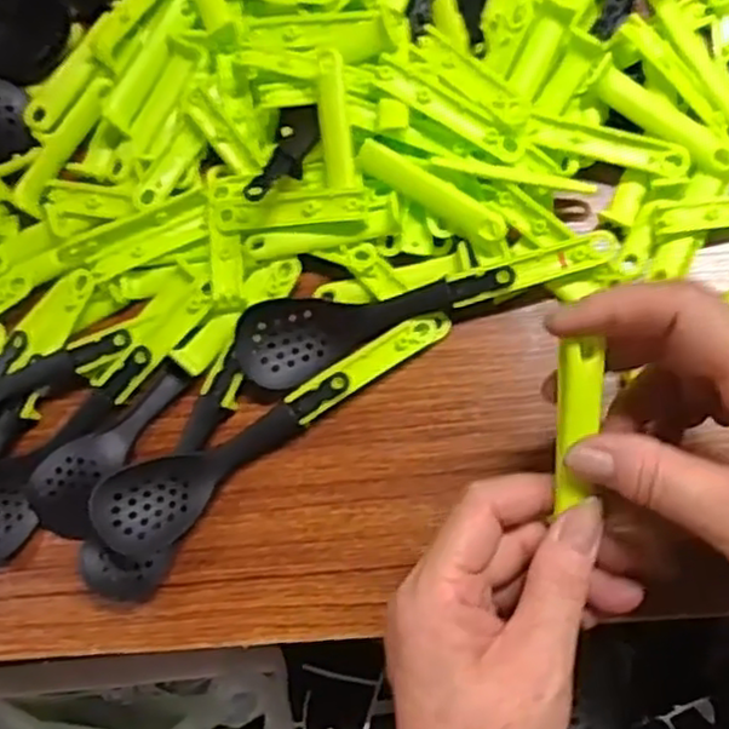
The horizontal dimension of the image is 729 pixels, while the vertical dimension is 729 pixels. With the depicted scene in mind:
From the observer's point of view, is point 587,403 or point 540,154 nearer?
point 587,403

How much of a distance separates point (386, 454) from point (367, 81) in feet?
0.558

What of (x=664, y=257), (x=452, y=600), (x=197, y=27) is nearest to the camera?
(x=452, y=600)

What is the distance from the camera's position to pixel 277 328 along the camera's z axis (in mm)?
397

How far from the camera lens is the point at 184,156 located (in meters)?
0.429

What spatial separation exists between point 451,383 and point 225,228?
131 mm

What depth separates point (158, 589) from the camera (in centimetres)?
39.1

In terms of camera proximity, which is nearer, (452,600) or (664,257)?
(452,600)

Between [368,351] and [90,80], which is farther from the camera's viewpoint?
[90,80]

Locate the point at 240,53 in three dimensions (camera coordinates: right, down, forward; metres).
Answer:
(-0.057, -0.144, 0.418)

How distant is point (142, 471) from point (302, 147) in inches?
6.56

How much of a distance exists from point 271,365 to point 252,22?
16.7 centimetres

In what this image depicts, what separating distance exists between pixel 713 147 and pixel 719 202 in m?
0.026

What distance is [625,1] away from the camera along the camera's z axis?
1.286 ft

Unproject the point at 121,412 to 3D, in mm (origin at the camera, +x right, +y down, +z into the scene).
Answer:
(-115, 24, 410)

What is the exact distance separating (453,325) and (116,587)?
7.85 inches

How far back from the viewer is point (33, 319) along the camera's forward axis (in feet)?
1.400

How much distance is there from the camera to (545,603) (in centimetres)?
28.1

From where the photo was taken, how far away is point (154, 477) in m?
0.394

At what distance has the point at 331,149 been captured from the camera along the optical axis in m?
0.396

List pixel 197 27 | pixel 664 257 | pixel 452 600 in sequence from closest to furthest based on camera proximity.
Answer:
pixel 452 600 → pixel 664 257 → pixel 197 27

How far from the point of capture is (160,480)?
39.4 centimetres

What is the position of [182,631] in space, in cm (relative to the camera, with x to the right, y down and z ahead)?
(-8.5, 12.5, 38.4)
